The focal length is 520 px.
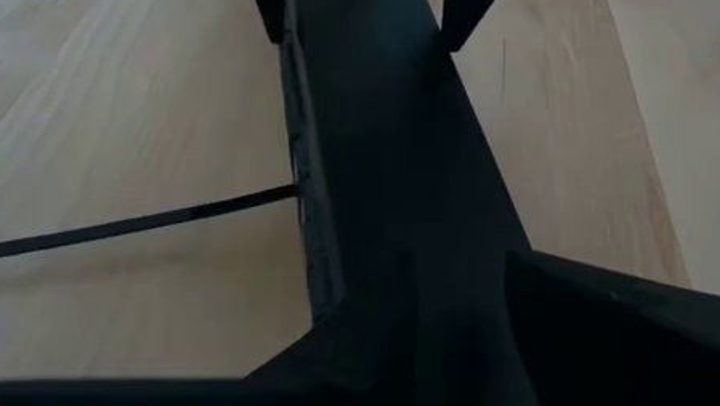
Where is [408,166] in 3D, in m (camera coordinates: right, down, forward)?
(0.012, -0.009, 0.131)

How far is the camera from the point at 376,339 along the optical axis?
62 millimetres

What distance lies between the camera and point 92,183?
0.191 metres

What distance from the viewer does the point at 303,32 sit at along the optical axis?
15.5cm

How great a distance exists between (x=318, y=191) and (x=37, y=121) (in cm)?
14.0

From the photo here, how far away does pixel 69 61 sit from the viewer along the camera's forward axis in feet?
0.742

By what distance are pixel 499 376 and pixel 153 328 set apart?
0.107 m

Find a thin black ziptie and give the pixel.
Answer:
(95, 231)

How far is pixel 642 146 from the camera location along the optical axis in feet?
0.711

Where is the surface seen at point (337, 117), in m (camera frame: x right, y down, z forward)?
(-0.006, -0.022, 0.136)

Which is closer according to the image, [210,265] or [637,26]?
[210,265]

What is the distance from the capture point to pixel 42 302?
165 millimetres

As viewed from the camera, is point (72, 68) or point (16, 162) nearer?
point (16, 162)

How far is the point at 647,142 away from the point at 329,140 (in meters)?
0.162

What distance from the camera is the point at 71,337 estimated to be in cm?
15.9

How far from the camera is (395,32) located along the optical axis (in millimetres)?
166

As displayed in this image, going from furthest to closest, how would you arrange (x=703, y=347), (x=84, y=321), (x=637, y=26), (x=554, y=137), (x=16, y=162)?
(x=637, y=26)
(x=554, y=137)
(x=16, y=162)
(x=84, y=321)
(x=703, y=347)

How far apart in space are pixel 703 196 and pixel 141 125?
0.228 meters
